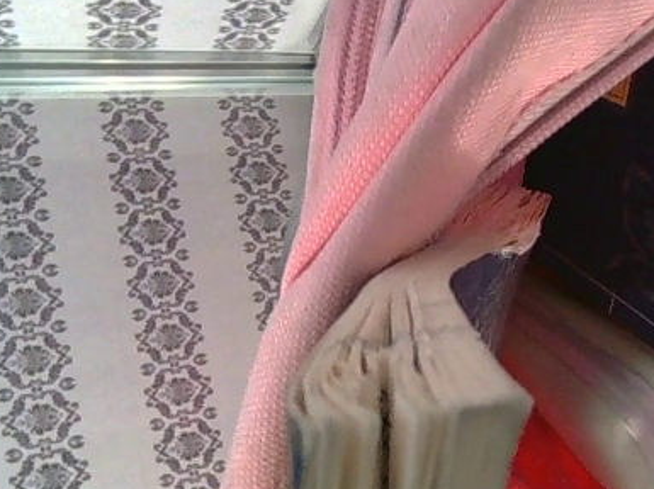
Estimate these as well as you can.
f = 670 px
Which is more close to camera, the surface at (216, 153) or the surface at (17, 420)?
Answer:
surface at (17, 420)
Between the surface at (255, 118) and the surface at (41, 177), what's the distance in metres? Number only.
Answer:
0.251
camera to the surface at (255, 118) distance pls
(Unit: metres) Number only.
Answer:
0.855
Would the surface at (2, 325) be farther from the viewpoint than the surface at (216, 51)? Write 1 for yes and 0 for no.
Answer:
0
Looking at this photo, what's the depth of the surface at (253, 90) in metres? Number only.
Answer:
0.857
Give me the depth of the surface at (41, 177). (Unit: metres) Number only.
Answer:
0.760
